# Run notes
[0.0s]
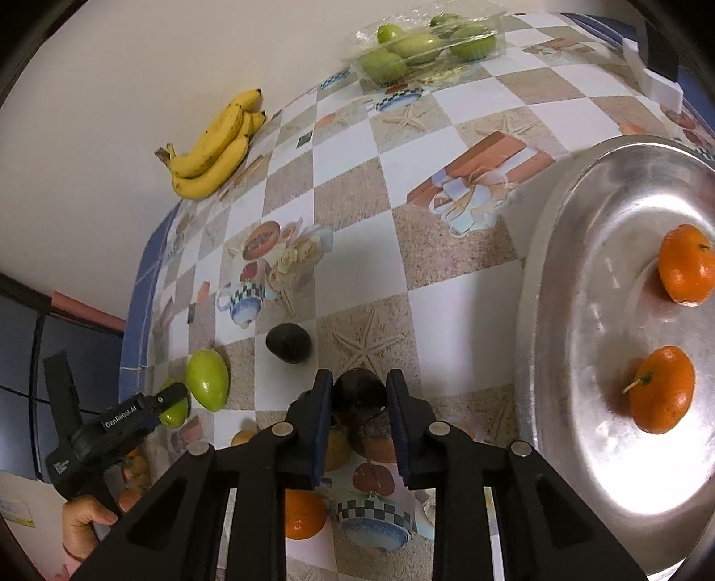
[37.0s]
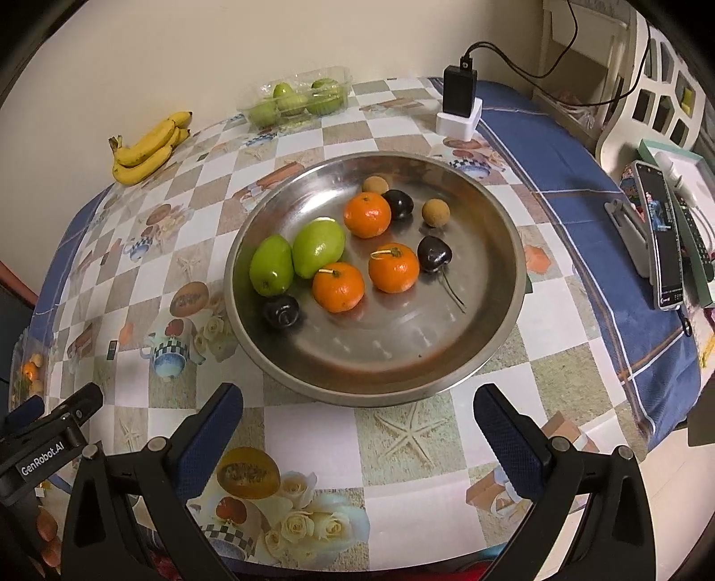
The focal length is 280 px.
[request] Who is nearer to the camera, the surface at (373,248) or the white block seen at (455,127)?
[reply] The closer one is the surface at (373,248).
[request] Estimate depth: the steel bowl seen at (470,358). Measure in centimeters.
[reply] It's about 15 centimeters away.
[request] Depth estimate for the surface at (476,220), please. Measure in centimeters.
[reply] About 22 centimeters from the camera.
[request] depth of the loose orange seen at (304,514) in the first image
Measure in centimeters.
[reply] I'd estimate 12 centimeters.
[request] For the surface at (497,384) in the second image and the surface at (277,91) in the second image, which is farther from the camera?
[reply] The surface at (277,91) in the second image is the more distant one.
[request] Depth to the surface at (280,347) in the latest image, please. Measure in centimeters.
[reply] Its depth is about 19 centimeters.
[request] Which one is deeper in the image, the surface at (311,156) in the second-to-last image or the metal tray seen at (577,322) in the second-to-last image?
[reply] Looks like the surface at (311,156) in the second-to-last image.
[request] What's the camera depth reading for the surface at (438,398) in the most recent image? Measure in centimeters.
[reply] Around 17 centimeters.
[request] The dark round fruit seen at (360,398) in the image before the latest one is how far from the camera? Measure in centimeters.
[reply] It's roughly 12 centimeters from the lens.
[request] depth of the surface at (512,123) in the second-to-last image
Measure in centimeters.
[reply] It's about 14 centimeters away.
